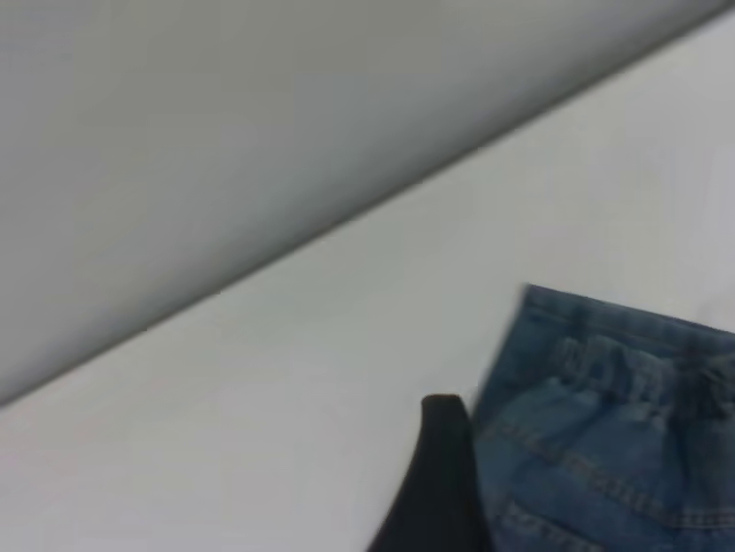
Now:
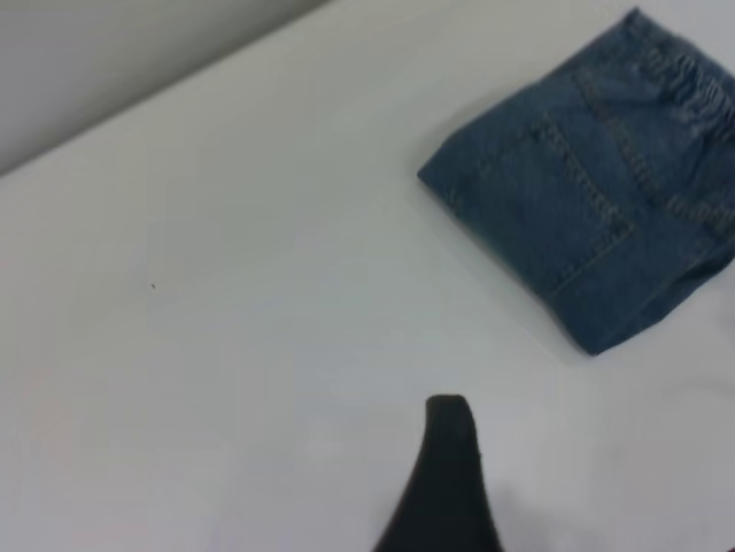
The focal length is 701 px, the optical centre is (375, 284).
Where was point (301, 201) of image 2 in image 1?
[327, 451]
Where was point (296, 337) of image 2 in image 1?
out of view
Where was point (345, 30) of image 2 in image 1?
[382, 237]
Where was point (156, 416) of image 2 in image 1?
out of view
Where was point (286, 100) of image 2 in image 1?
[313, 320]
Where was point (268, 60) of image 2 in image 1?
[293, 270]
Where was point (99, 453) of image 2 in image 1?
out of view
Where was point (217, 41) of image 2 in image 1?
[237, 247]
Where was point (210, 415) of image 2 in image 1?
out of view
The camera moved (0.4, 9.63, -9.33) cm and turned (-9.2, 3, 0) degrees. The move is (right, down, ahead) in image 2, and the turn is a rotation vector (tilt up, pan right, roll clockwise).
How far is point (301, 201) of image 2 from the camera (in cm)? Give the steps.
Same point in image 1: (327, 451)
Lens distortion: small
Corrected for the turn = (327, 451) rotated by (9.2, -3, 0) degrees = (292, 336)
Shift in y = 336 - 201 = 135 px
Pixels from centre = 336 - 284 = 52 px
Depth = (focal length * move down - pixels from centre * move ahead) / shift = (701 * 9.63 - 52 * (-9.33)) / 135 = (6750.63 - (-485.16)) / 135 = 7235.79 / 135 = 53.6 cm
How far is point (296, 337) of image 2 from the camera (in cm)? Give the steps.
Same point in image 1: out of view, so can't triangulate
Estimated depth: about 50.3 cm
